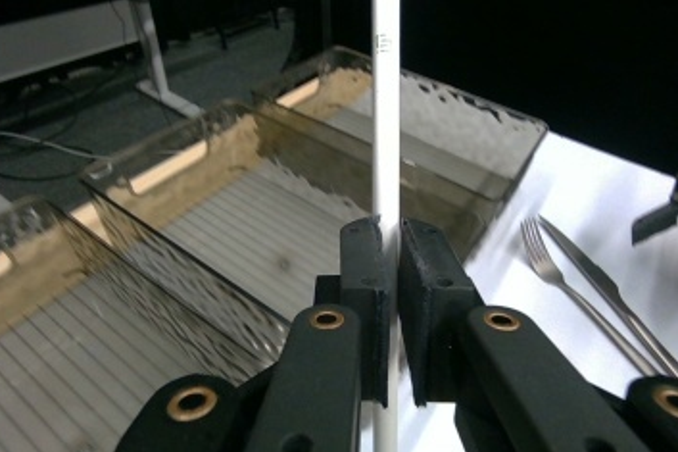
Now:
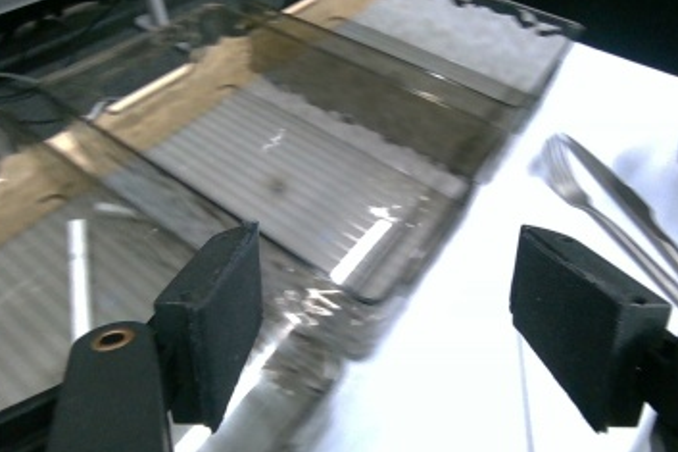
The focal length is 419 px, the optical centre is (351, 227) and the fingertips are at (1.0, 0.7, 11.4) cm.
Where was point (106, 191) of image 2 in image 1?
[128, 267]
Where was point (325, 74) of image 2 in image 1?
[327, 161]
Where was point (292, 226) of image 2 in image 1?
[299, 303]
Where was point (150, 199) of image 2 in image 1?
[170, 276]
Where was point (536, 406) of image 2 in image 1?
out of view
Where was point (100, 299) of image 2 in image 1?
[125, 372]
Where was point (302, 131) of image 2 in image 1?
[306, 212]
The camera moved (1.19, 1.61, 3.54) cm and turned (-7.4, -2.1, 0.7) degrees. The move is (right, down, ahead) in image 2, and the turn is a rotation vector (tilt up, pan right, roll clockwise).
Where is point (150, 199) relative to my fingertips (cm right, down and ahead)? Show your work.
In image 1: (170, 276)
Lens distortion: small
With the camera's turn undone = (170, 276) rotated by (7.4, 2.1, -0.7) degrees = (189, 223)
Disparity in x = 189 - 150 = 39 px
Pixels from centre = 189 - 351 = -162 px
Depth = (focal length * move right - pixels from centre * move ahead) / disparity = (419 * 1.19 - (-162) * 3.54) / 39 = (498.61 - (-573.48)) / 39 = 1072.09 / 39 = 27.5 cm
Right of the camera = (x - centre x) * depth / focal length = (150 - 351) * 27.5 / 419 = -13.2 cm
Down from the camera = (y - centre y) * depth / focal length = (199 - 227) * 27.5 / 419 = -1.8 cm
From the fingertips = (right, down, depth) - fingertips = (-13.2, -1.8, 27.5) - (1.0, 0.7, 11.4) = (-14.2, -2.5, 16.1) cm
Between the fingers? no
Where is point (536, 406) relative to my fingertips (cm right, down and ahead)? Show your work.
In image 1: out of view, so can't triangulate
Depth ≈ 23.7 cm
Right of the camera ≈ 10.6 cm
Down from the camera ≈ 10.3 cm
From the fingertips = (right, down, depth) - fingertips = (10.6, 10.3, 23.7) - (1.0, 0.7, 11.4) = (9.6, 9.6, 12.3) cm
Between the fingers? no
